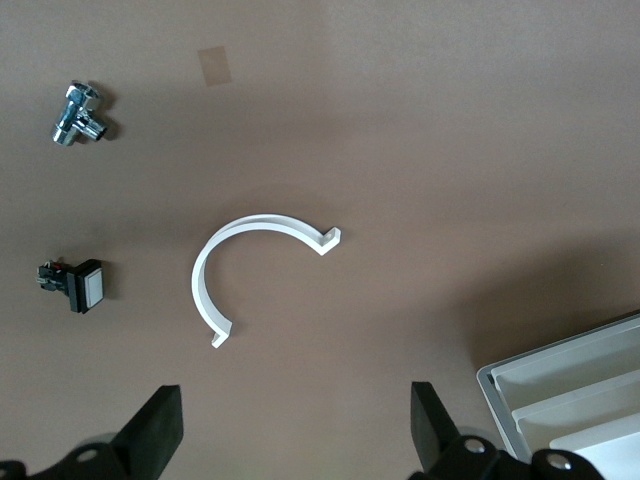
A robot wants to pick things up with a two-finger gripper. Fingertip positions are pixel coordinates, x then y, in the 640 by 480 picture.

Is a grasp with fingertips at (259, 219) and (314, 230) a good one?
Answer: No

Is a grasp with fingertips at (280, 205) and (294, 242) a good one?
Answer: No

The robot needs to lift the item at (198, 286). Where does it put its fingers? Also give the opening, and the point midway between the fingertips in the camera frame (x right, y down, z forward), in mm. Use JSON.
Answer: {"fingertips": [[204, 227], [227, 246]], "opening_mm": 30, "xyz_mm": [-112, -7, 405]}

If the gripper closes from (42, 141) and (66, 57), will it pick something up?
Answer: No

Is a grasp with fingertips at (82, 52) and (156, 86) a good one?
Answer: No

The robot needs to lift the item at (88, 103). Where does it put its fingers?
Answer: [[56, 102], [118, 138]]

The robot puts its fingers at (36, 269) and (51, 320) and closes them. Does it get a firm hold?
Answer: No

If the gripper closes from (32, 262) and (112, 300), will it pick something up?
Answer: Yes

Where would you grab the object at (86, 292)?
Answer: [[33, 276], [113, 278]]

